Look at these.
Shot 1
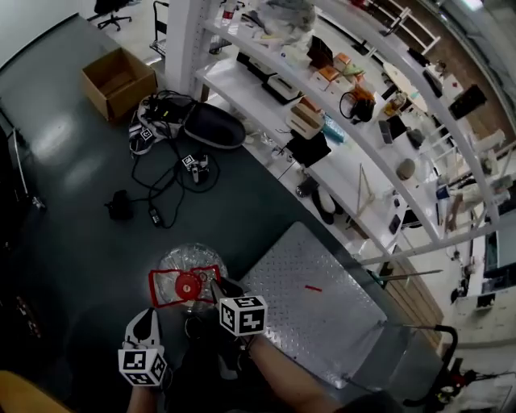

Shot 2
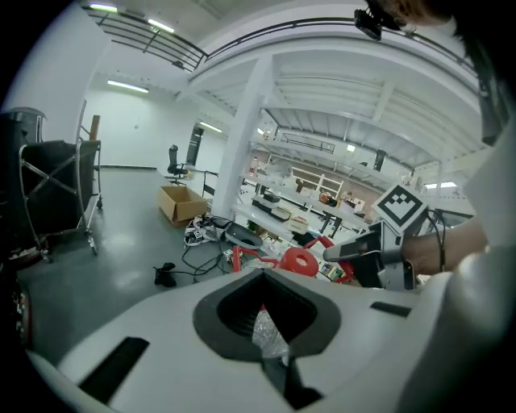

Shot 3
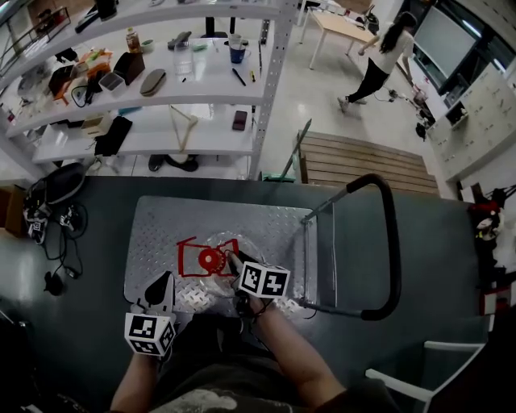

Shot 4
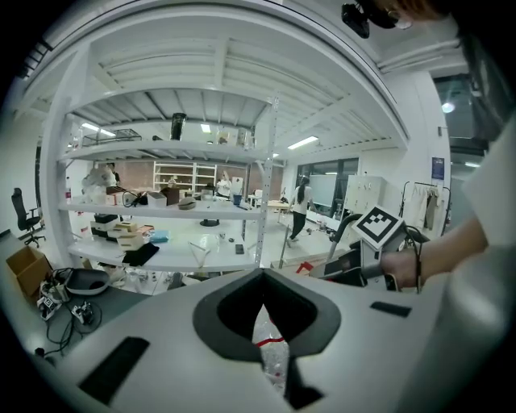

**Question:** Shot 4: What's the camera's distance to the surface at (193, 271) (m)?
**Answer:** roughly 0.77 m

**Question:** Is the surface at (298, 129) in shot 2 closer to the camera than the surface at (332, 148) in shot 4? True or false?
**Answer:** true

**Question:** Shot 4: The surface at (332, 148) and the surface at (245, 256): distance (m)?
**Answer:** roughly 4.45 m

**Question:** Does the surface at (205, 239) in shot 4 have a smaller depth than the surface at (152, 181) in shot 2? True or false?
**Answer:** true

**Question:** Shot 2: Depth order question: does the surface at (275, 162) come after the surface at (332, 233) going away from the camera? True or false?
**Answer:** false

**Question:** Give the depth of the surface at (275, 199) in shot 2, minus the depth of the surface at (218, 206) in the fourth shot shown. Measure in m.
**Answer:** 0.73 m

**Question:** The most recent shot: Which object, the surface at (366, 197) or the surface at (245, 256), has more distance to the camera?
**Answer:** the surface at (366, 197)

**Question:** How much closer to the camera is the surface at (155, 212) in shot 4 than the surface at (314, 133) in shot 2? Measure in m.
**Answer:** 0.80 m

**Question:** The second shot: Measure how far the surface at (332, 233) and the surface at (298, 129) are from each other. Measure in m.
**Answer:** roughly 3.02 m

